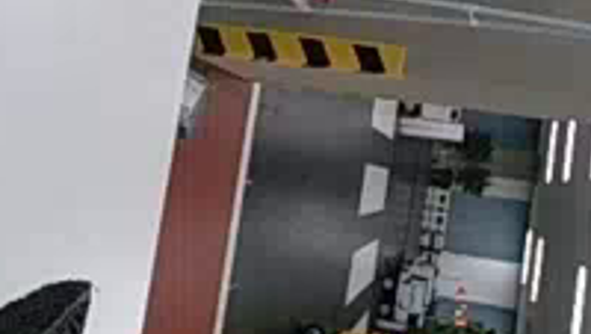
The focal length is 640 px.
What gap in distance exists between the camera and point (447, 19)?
189.5 centimetres

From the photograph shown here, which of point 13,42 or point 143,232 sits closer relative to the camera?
point 13,42

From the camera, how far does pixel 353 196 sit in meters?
6.23

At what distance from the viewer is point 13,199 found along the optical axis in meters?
0.38

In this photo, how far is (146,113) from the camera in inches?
19.86

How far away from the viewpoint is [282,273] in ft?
13.96

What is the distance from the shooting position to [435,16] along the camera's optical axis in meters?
2.00

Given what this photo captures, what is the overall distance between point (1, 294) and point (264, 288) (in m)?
3.60

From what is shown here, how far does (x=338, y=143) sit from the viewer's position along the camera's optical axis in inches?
208.64

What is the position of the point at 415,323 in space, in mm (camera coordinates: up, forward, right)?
(-2282, 9472, 1766)

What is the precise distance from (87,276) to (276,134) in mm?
3211

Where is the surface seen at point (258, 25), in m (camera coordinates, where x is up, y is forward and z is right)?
(0.485, 2.169, -0.123)

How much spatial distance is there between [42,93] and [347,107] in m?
5.11

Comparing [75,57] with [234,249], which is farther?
[234,249]

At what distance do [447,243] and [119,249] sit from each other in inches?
582.25

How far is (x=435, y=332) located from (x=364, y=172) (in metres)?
3.77

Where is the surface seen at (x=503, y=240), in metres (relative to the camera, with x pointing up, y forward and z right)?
(-1.674, 14.378, 4.740)

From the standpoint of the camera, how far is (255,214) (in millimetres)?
3558

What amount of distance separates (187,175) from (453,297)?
42.276ft

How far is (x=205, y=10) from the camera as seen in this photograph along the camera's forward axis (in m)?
2.21

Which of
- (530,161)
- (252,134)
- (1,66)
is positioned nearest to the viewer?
(1,66)

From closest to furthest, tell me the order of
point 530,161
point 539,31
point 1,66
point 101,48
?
1. point 1,66
2. point 101,48
3. point 539,31
4. point 530,161
